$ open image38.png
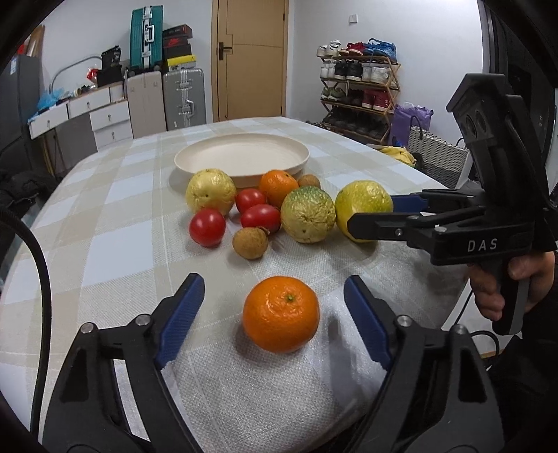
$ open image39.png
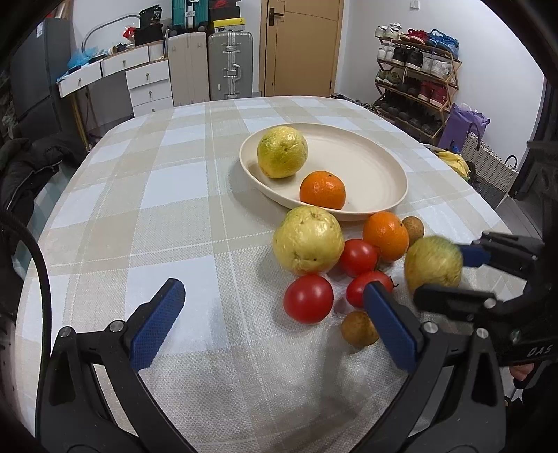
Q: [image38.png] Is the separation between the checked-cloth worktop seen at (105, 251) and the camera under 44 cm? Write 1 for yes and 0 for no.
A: 1
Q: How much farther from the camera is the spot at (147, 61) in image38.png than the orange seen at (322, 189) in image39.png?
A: 104.3 cm
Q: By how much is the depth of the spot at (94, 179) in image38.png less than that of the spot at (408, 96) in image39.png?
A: 99.7 cm
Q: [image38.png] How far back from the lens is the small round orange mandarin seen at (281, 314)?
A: approx. 10.8 cm
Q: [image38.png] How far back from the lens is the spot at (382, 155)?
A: approx. 45.3 cm
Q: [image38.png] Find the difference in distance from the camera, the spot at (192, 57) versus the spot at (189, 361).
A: approx. 133.6 cm
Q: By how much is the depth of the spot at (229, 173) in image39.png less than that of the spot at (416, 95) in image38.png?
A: 101.8 cm
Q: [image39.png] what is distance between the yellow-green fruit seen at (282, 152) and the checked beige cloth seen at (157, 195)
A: approx. 16.4 cm
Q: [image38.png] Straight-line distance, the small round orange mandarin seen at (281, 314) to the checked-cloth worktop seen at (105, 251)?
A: approx. 20.8 cm
